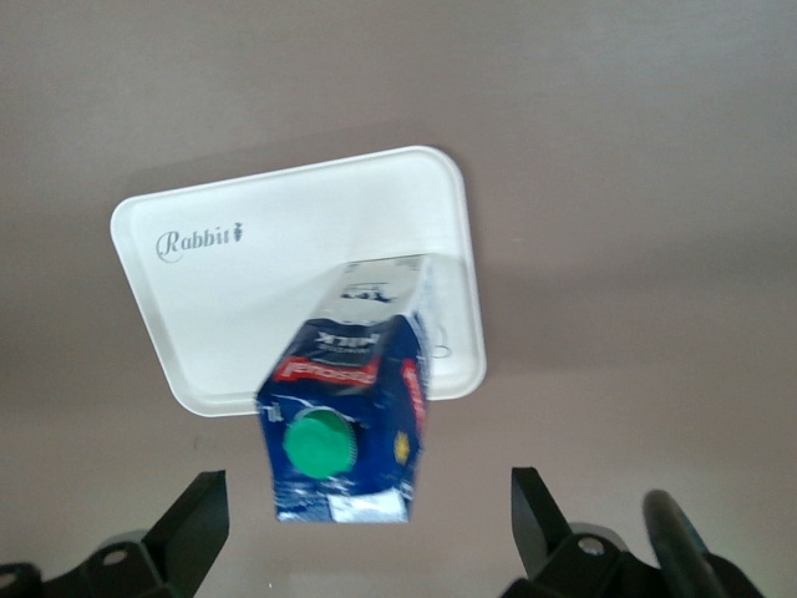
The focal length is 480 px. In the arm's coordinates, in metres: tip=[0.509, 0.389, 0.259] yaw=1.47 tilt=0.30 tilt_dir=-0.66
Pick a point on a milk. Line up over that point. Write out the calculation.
Milk: at (355, 411)
Where the gripper would land: (429, 282)
Gap right in the image ≈ -0.020 m
Gap up in the image ≈ -0.013 m
Image right, in the arm's axes = (cos(yaw), sin(yaw)) = (cos(1.47), sin(1.47)) = (0.101, 0.995)
Image up, in the arm's axes = (-sin(yaw), cos(yaw)) = (-0.995, 0.101)
Move = gap right * image right + gap up * image up = -0.020 * (0.101, 0.995) + (-0.013) * (-0.995, 0.101) = (0.011, -0.021) m
Target = tip + move = (0.509, 0.389) + (0.011, -0.021) = (0.520, 0.368) m
Length of the move = sqrt(0.011^2 + (-0.021)^2) = 0.024 m
Already lined up (within 0.02 m)? 0.024 >= 0.02, so no
